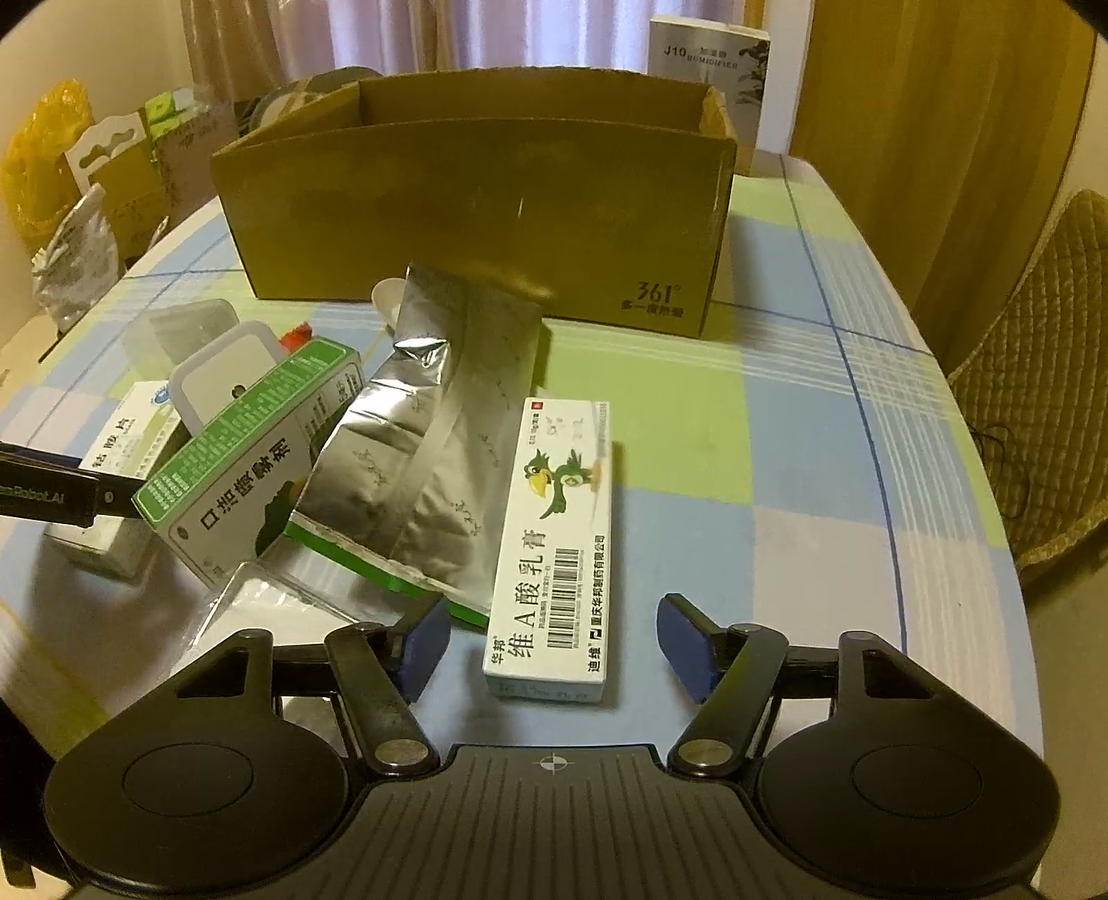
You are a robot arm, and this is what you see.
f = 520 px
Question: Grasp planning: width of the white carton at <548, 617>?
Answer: Approximately 3.9 centimetres

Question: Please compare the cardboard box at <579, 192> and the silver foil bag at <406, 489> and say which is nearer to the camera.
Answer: The silver foil bag

